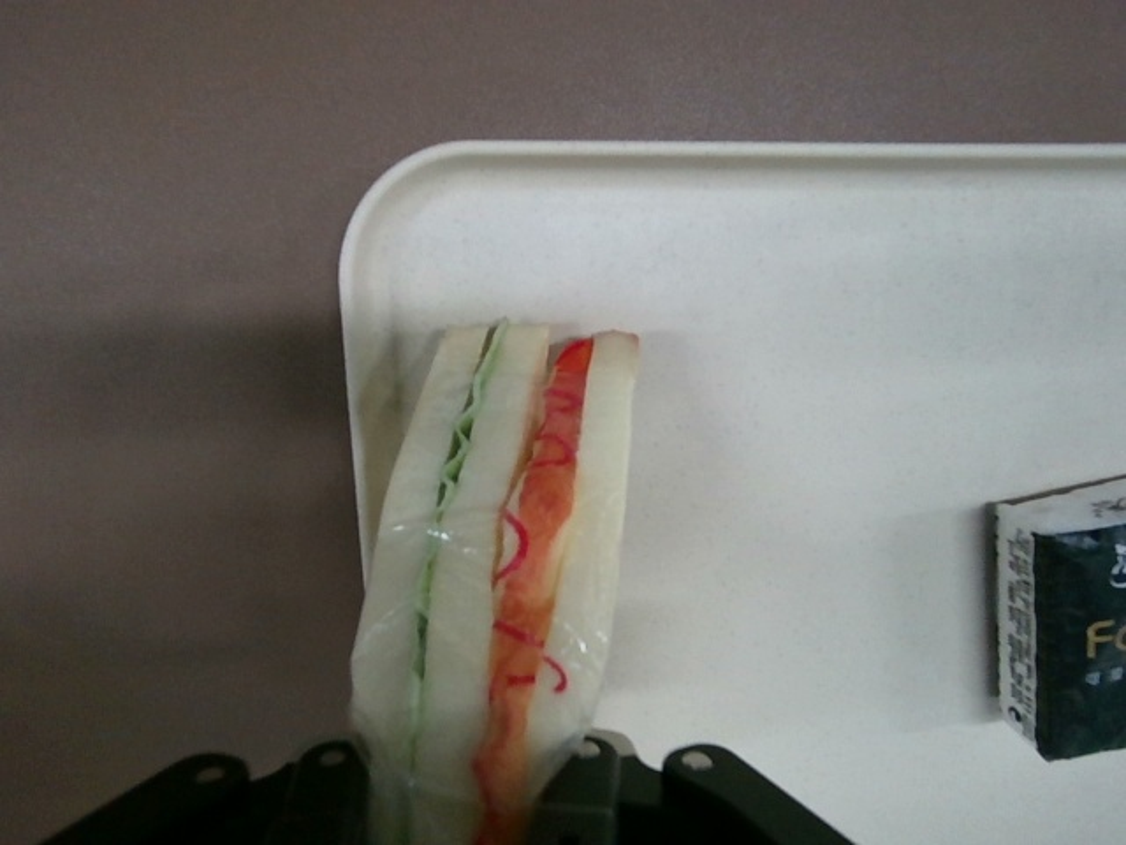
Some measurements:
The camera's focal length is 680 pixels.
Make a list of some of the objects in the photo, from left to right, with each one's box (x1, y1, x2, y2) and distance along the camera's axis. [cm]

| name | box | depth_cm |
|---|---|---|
| white tray | [341, 143, 1126, 845] | 19.4 |
| dark green box | [996, 479, 1126, 760] | 18.1 |

